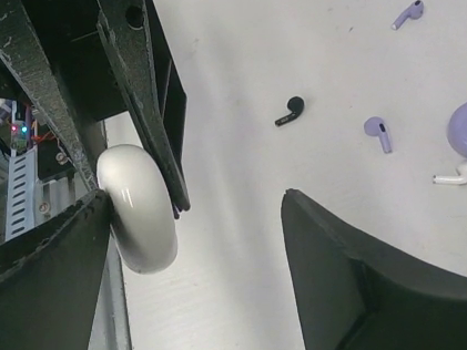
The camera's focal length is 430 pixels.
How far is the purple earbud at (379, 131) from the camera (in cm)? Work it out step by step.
True size ~ 2.6 cm
Edges: (368, 119), (390, 143)
Apparent size = sqrt((390 - 368)**2 + (143 - 119)**2) = 33 px
Distance from the camera = focal length * true size / apparent size = 430 * 2.6 / 33 = 33.9 cm
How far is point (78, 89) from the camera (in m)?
0.21
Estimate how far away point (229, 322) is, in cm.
32.9
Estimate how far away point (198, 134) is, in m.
0.42
